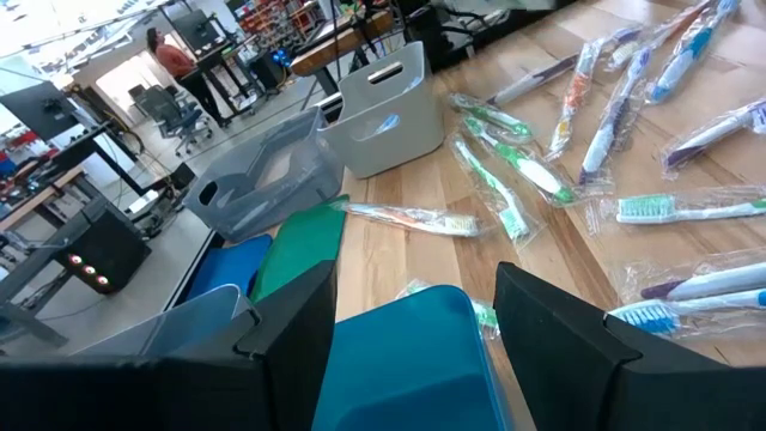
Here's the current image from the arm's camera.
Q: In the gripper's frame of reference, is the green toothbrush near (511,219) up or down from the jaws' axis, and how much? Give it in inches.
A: The gripper should go 2.0 inches down.
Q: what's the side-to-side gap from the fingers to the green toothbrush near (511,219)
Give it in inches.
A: 3.5 inches right, roughly.
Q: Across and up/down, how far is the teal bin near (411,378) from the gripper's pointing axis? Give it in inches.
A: Move the gripper 0.2 inches right and 4.5 inches down.
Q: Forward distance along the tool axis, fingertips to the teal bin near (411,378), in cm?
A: 9.0 centimeters ahead.
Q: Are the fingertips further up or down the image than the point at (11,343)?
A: In the image, the fingertips appear further up.
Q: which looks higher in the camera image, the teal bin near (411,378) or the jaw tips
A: In the camera image, the jaw tips appear higher than the teal bin near (411,378).
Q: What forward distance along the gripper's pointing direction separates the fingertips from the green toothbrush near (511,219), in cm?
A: Looks like 19.3 centimeters.
